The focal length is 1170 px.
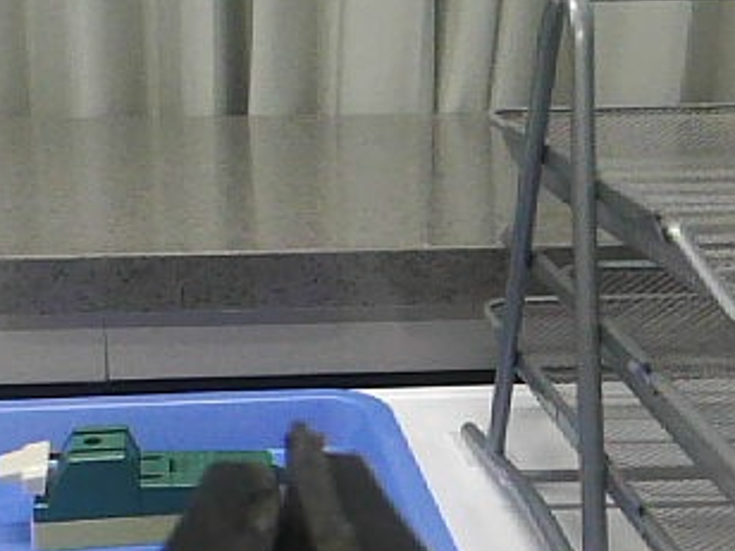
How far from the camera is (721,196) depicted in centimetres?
61.9

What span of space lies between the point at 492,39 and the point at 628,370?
0.862 m

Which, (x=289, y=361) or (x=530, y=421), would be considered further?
(x=289, y=361)

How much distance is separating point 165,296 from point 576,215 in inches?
13.11

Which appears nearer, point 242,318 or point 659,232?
point 659,232

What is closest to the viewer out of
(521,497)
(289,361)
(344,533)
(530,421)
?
(344,533)

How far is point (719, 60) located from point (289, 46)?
0.446 meters

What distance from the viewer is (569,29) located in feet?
1.643

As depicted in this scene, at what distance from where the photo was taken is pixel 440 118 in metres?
1.266

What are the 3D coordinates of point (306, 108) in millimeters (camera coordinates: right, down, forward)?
(-67, -184, 1284)

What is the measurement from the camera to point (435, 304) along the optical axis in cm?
77.2

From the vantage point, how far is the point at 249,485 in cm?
11.1

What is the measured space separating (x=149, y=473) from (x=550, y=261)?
23.0 cm

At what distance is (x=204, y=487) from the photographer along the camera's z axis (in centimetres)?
11.2

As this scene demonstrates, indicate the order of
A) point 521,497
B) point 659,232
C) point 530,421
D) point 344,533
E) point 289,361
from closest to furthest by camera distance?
point 344,533 < point 659,232 < point 521,497 < point 530,421 < point 289,361

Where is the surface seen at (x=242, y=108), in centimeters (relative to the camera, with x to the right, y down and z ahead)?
(-13.9, -18.6, 129.0)

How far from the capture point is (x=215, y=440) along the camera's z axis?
68.0 centimetres

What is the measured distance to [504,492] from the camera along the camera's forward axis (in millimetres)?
647

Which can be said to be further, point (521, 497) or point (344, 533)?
point (521, 497)

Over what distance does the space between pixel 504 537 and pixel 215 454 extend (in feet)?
0.505

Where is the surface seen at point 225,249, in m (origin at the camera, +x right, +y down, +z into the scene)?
(-0.092, -0.017, 0.752)

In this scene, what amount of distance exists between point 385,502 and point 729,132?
65.1 centimetres

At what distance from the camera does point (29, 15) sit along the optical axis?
1262 millimetres
